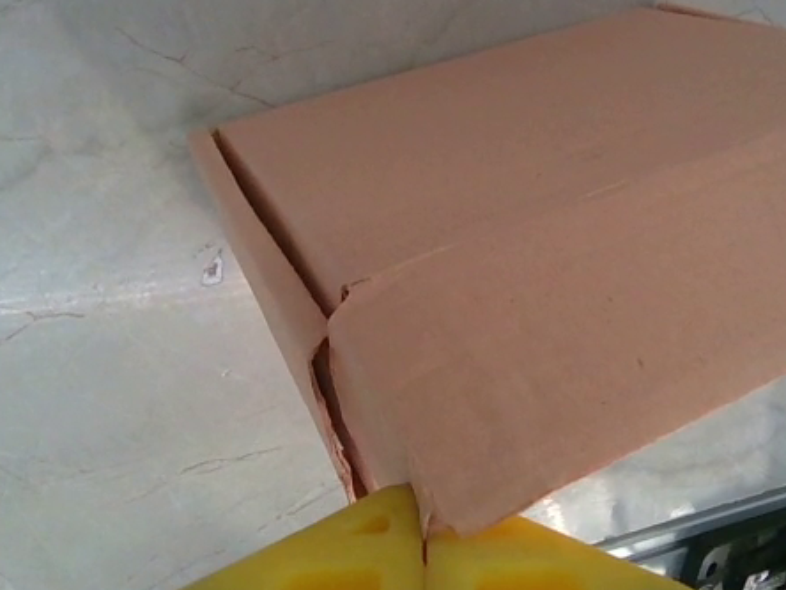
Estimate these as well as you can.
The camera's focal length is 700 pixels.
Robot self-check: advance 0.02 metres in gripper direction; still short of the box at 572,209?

Yes

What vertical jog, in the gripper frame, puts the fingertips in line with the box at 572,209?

Up 31 millimetres

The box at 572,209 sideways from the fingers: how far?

Right 24 millimetres

